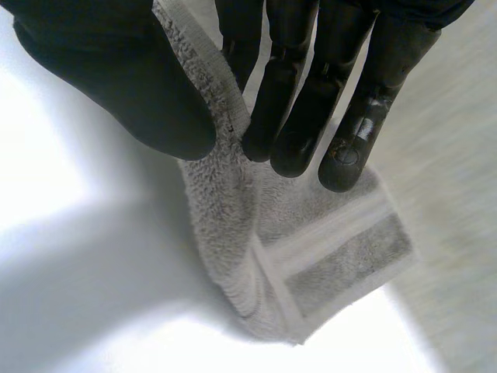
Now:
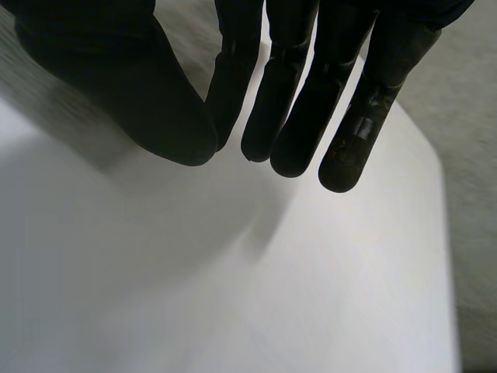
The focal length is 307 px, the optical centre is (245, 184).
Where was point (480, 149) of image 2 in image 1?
out of view
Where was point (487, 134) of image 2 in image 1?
out of view
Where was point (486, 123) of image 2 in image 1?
out of view
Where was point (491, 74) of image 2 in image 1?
out of view
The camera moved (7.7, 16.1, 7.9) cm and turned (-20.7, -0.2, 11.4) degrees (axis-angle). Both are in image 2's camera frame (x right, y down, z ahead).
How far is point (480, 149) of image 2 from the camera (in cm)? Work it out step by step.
Match in image 1: out of view, so can't triangulate
Estimated depth ~ 53.9 cm
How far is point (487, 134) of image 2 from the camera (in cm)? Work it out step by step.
Match in image 1: out of view, so can't triangulate
Estimated depth ~ 52.4 cm
